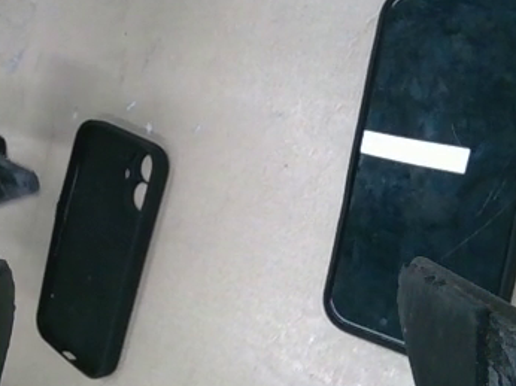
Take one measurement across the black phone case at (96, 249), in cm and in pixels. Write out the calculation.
Real size ≈ 15.3 cm
Endpoints: (68, 358), (128, 132)
Apparent size = √((128 − 68)² + (358 − 132)²) = 234 px
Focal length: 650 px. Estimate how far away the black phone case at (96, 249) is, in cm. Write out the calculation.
Distance = focal length × real size / apparent size = 650 × 15.3 / 234 = 42.5 cm
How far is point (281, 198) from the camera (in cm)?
32.1
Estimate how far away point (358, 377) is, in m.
0.292
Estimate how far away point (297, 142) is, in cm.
31.4
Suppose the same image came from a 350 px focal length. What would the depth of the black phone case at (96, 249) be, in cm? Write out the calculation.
Distance = focal length × real size / apparent size = 350 × 15.3 / 234 = 22.9 cm
